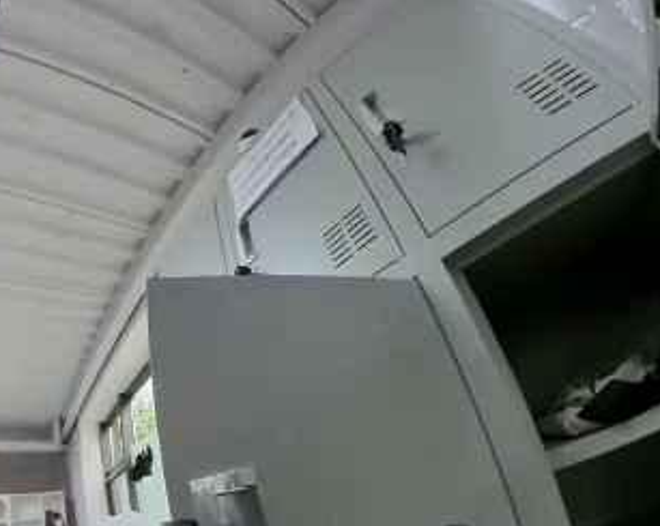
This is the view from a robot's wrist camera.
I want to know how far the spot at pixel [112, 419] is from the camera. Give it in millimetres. 3073
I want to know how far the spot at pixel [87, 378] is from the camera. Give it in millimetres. 2579
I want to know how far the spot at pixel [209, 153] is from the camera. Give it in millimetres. 1676
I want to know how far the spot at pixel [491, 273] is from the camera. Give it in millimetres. 361
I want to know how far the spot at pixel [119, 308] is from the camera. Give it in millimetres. 2123
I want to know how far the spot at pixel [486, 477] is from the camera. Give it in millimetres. 208
